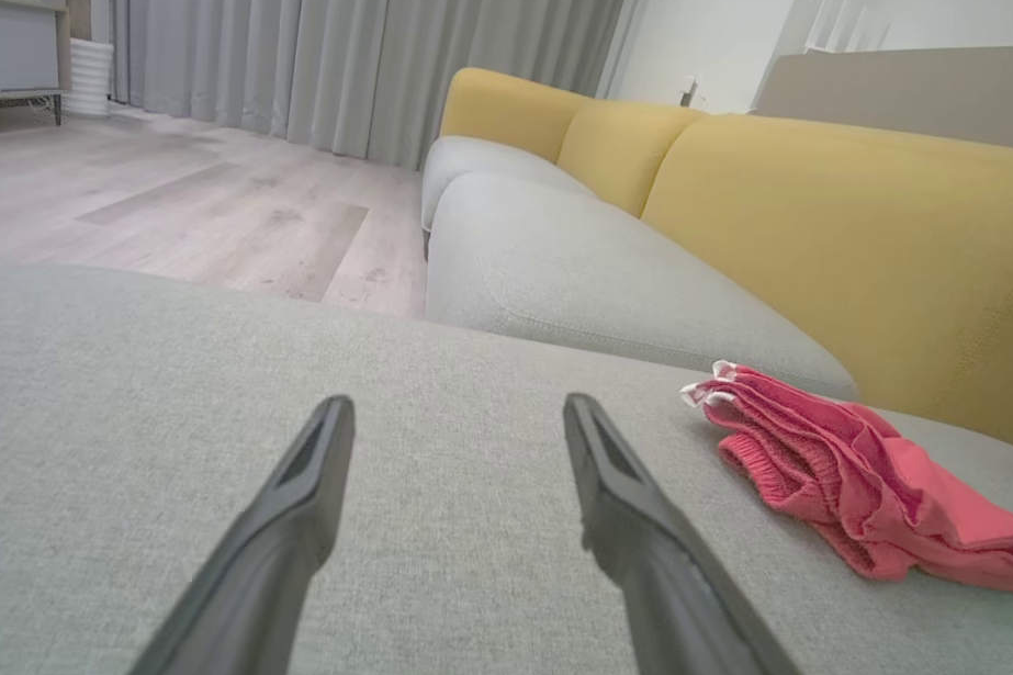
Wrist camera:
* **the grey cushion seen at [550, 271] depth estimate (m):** 0.737
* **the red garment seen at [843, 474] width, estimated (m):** 0.068
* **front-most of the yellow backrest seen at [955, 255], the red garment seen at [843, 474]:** red garment
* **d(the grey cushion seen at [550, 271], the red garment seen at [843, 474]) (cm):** 50.8
